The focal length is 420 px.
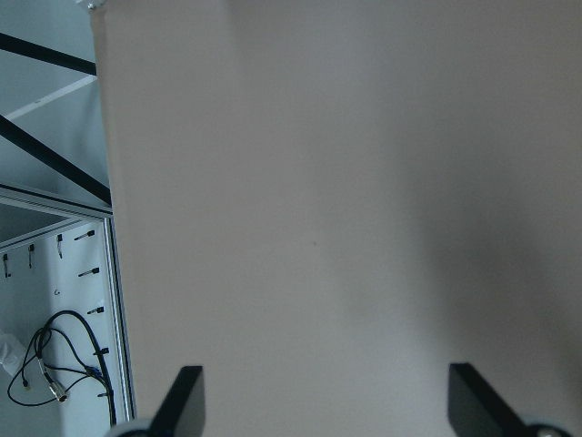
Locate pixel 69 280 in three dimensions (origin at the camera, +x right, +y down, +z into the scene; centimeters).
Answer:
(-76.8, 21.5, 143.2)

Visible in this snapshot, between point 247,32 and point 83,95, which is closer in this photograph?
point 247,32

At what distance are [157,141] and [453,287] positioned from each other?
399mm

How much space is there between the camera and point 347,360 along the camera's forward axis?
44.2cm

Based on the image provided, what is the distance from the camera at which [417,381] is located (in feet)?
1.38

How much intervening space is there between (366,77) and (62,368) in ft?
4.56

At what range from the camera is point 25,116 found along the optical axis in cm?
174.3

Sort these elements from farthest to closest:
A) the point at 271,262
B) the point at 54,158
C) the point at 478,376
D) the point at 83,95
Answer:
the point at 83,95
the point at 54,158
the point at 271,262
the point at 478,376

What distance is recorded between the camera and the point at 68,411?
52.76 inches

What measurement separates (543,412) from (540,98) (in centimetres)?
30.4

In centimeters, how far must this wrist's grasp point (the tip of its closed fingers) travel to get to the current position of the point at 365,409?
30.8

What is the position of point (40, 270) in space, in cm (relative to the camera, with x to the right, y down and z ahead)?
(-89.5, 18.7, 147.6)

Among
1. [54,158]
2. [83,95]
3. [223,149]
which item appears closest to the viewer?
[223,149]

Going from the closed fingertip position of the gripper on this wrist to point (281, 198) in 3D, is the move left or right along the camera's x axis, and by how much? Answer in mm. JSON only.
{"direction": "left", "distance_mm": 28}

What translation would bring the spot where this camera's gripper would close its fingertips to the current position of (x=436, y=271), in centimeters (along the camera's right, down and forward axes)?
(13.3, -0.3, 27.0)

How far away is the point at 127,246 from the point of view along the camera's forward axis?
0.54 meters

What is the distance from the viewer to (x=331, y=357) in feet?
1.47

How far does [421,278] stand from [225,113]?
0.31m

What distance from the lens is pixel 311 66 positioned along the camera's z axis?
1.651 ft

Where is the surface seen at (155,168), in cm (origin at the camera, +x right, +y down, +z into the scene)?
(-18.1, -6.3, 54.5)

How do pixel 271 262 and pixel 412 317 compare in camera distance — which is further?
pixel 271 262

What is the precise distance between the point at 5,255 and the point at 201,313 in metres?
1.40

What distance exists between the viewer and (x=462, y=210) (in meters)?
0.43

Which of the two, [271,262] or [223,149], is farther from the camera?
[223,149]

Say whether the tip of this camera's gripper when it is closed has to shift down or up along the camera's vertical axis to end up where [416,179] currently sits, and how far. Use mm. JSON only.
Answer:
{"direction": "up", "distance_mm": 99}

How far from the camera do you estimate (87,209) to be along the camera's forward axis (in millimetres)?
1332

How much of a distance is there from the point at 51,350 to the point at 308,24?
1.40 meters
